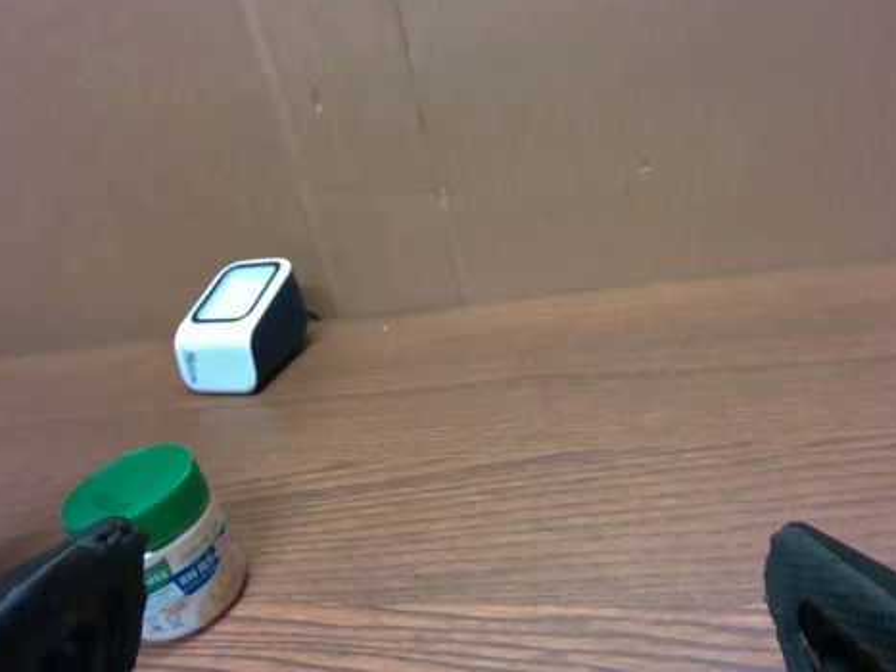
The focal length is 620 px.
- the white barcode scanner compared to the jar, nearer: The jar.
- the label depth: 320 mm.
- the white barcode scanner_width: 116 mm.
